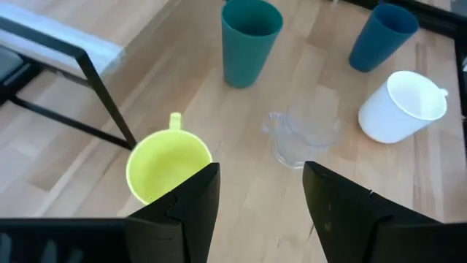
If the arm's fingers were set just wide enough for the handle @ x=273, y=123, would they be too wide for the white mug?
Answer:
no
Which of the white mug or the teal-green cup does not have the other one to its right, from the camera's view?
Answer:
the white mug
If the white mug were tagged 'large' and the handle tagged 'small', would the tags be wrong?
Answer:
no
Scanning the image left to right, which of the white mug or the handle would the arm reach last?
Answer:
the white mug
